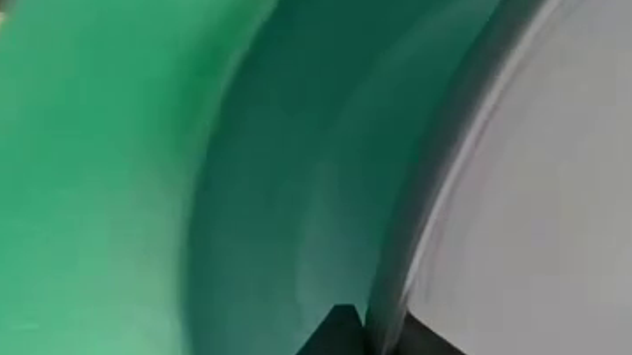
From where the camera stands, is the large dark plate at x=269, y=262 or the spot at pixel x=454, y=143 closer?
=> the spot at pixel x=454, y=143
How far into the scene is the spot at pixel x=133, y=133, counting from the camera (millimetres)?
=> 152 millimetres
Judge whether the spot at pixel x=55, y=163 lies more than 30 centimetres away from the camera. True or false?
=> false
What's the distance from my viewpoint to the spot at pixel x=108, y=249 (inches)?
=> 6.2 inches
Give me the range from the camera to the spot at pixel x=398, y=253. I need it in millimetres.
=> 94 millimetres
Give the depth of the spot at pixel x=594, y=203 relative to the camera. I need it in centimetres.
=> 13.7 centimetres
